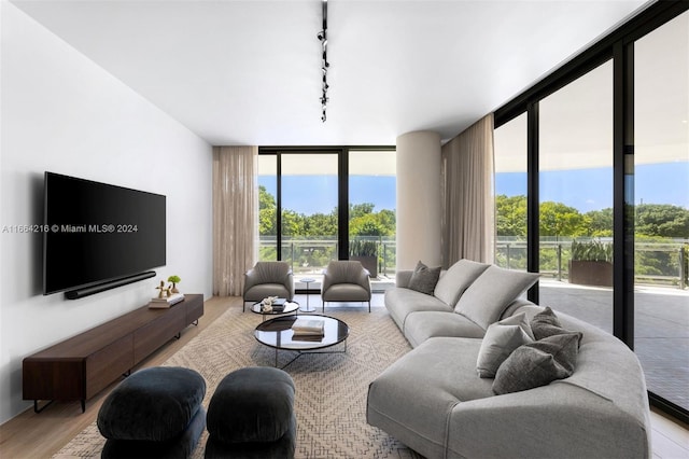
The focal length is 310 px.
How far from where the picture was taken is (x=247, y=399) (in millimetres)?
1575

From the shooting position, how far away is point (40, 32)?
7.64ft

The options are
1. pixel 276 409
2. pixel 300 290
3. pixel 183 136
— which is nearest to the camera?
pixel 276 409

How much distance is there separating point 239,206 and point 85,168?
289cm

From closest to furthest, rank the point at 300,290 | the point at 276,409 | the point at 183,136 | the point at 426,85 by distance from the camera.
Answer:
the point at 276,409, the point at 426,85, the point at 183,136, the point at 300,290

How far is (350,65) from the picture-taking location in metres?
2.89

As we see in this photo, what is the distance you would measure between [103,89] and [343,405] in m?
3.60

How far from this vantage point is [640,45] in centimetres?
240

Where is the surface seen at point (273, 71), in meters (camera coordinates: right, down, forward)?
(-0.69, -1.54, 2.99)

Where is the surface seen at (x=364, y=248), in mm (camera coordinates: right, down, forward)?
(383, 363, 5883)

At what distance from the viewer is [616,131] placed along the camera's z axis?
254cm

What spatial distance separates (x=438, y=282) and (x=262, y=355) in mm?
2282

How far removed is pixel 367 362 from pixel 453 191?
11.4 feet

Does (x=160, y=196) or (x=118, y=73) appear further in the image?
(x=160, y=196)

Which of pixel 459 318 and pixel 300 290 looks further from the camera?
pixel 300 290

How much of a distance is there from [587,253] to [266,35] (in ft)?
11.5

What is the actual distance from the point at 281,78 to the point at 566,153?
303 cm

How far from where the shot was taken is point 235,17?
223 centimetres

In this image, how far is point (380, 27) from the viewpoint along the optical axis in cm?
236

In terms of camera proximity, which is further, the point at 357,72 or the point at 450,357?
the point at 357,72

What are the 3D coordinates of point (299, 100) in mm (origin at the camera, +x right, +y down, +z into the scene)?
(-535, -1541, 3660)

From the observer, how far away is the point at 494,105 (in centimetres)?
388

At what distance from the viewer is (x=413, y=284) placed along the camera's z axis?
13.6ft
